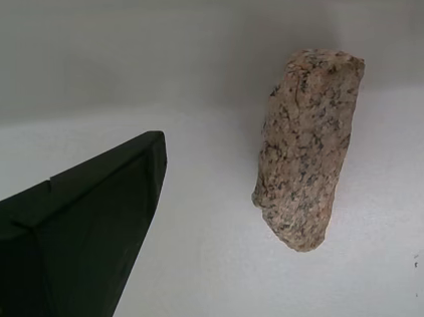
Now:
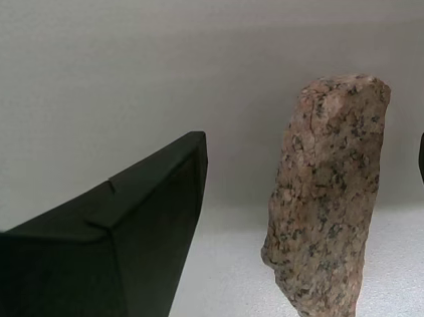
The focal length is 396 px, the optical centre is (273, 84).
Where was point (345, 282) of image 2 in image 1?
[318, 216]
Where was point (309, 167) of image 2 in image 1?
[294, 133]
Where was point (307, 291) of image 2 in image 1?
[288, 225]
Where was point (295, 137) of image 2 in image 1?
[282, 107]
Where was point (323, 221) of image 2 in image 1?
[302, 173]
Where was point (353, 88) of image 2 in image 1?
[333, 68]
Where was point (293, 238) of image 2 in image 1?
[279, 188]
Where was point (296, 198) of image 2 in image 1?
[282, 158]
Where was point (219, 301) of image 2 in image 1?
[212, 227]
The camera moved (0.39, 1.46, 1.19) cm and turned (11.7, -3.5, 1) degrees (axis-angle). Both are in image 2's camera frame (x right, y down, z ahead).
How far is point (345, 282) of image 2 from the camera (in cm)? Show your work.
Same point in image 1: (318, 216)
Lens distortion: small
Corrected for the turn = (318, 216) rotated by (-11.7, 3.5, -1) degrees = (352, 315)
Parallax in y = 315 - 282 = 33 px
Pixels from centre = 315 - 84 = 231 px
Depth = (focal length * move down - pixels from centre * move ahead) / parallax = (396 * 1.46 - 231 * 1.19) / 33 = (578.16 - 274.89) / 33 = 303.27 / 33 = 9.2 cm
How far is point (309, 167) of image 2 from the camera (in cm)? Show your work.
Same point in image 1: (294, 133)
Lens distortion: small
Corrected for the turn = (294, 133) rotated by (-11.7, 3.5, -1) degrees = (322, 218)
Parallax in y = 218 - 167 = 51 px
Pixels from centre = 218 - 84 = 134 px
Depth = (focal length * move down - pixels from centre * move ahead) / parallax = (396 * 1.46 - 134 * 1.19) / 51 = (578.16 - 159.46) / 51 = 418.7 / 51 = 8.2 cm
